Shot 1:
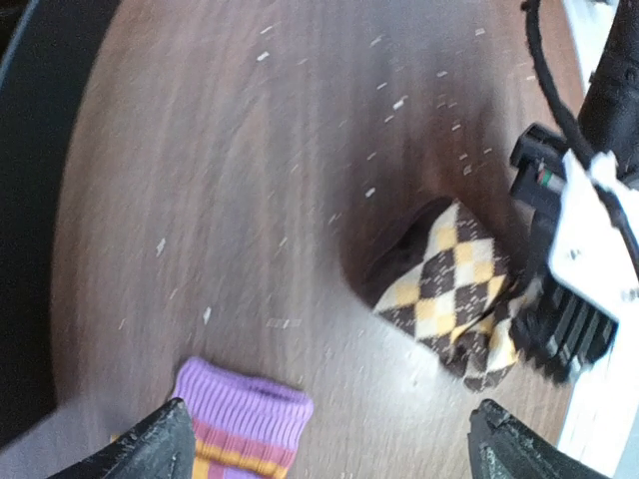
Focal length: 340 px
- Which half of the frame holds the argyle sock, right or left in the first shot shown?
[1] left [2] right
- 2
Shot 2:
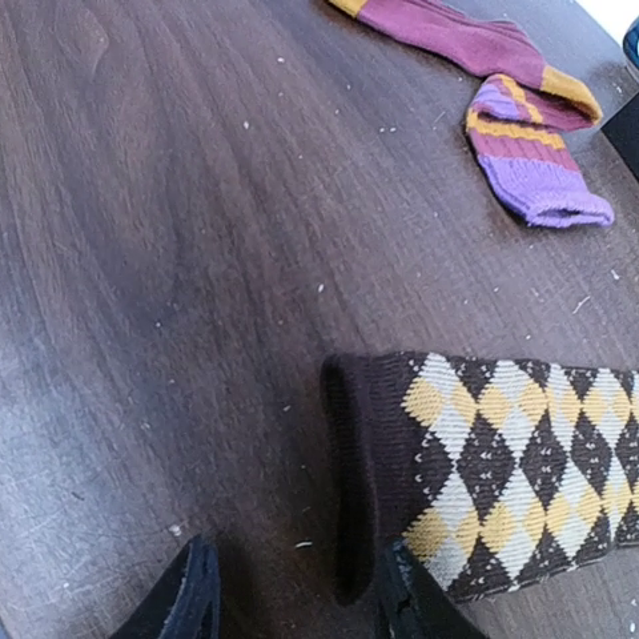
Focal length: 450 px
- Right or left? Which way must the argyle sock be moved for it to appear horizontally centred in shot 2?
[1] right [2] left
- 2
